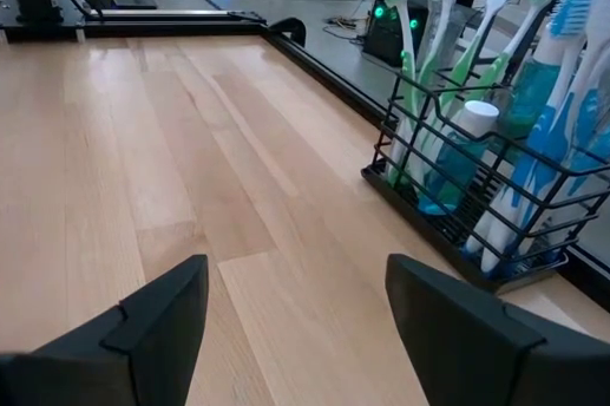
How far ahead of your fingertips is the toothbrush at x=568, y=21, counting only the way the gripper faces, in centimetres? about 12.5 centimetres
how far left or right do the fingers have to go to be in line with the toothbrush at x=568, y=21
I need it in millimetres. 148 millimetres right
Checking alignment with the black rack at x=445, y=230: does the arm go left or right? right
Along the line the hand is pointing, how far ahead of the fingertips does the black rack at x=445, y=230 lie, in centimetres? about 17.2 centimetres
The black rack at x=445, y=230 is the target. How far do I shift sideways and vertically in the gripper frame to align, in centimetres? 12.7 centimetres right and 6.5 centimetres down
